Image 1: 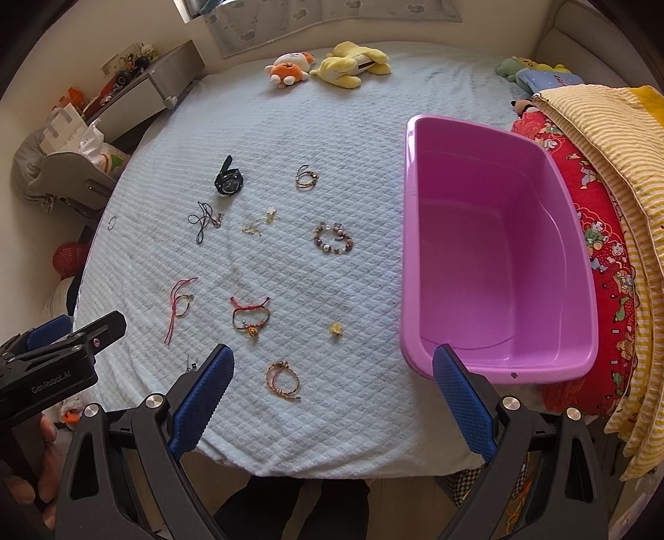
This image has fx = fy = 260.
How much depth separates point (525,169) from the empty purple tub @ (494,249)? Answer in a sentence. Compared with point (525,169), the empty purple tub @ (494,249) is farther from the lens by 10 centimetres.
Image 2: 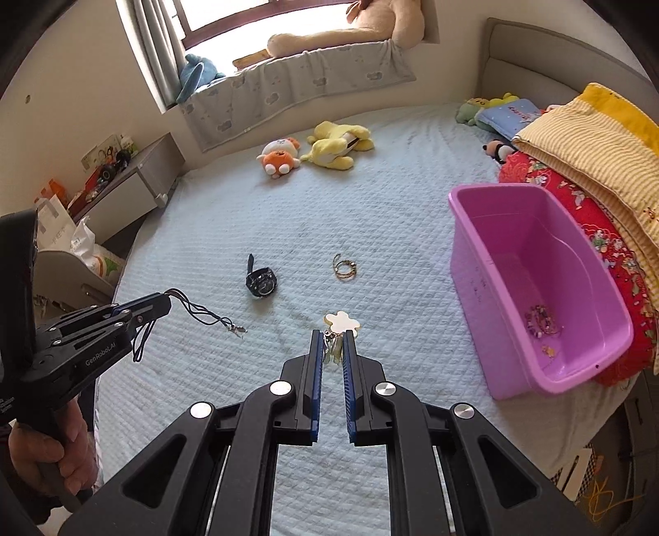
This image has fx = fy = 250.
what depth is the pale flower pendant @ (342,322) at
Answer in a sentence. The camera depth at the pale flower pendant @ (342,322) is 14 centimetres.
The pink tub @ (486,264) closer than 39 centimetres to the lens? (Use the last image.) yep
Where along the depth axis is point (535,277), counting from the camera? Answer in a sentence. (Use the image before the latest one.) From the lens, point (535,277) is about 32 centimetres away.
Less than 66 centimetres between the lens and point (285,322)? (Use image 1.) yep
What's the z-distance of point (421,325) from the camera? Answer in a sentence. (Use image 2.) The camera depth at point (421,325) is 44 centimetres.
